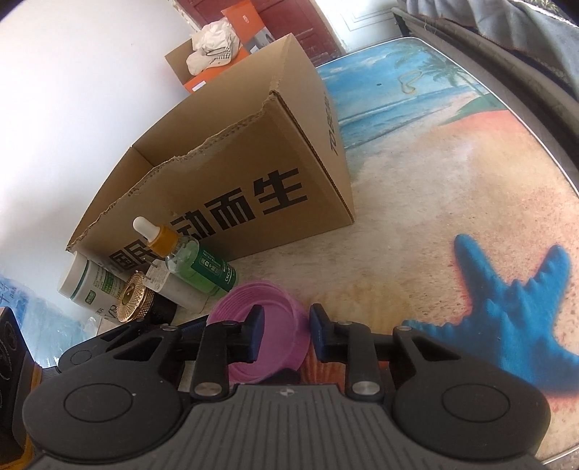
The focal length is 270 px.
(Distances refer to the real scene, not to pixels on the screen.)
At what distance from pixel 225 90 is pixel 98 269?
26.0cm

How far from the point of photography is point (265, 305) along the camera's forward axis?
0.527 ft

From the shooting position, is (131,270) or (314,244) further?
(131,270)

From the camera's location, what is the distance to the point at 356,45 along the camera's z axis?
4.868ft

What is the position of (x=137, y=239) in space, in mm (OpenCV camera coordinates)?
(-132, -6, 213)

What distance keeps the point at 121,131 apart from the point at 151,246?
107.5 cm

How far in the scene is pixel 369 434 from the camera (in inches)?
1.66

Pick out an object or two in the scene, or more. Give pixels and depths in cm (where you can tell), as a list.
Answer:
- white bottle (91,286): 21.8 cm
- lid (268,322)

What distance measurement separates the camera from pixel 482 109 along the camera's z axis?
0.586 feet

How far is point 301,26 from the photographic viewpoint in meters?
1.405

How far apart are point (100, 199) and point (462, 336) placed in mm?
404

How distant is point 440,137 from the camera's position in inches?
7.46

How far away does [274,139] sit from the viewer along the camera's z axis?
13.2cm

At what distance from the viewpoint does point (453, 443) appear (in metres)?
0.035

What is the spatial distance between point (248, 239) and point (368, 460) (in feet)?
0.603

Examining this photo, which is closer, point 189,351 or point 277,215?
point 189,351

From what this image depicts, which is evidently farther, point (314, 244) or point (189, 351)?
point (314, 244)

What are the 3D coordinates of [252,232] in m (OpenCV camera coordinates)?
(-0.026, -0.011, 0.200)
